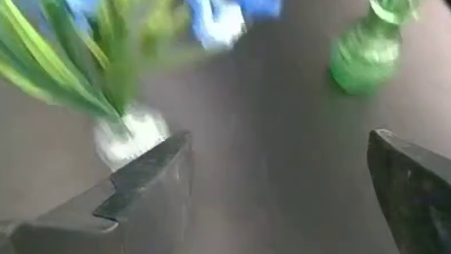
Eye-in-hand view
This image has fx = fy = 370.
Query: I need the distance between the fingertips and the green vase at x=367, y=48. I need it in metres. A rough figure will do.
Result: 0.29 meters.
